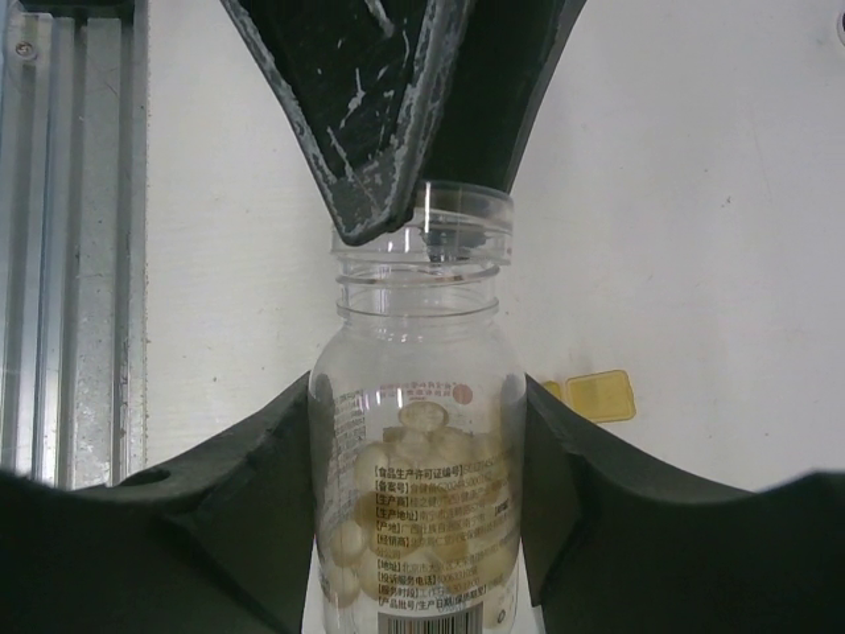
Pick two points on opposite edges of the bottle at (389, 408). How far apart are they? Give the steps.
True size ~ 4.8 cm
Edges: (309, 408), (524, 408)
Apparent size = 524 - 309 = 215 px
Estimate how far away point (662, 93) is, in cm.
39.2
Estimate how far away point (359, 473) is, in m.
0.10
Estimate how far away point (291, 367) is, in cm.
31.8
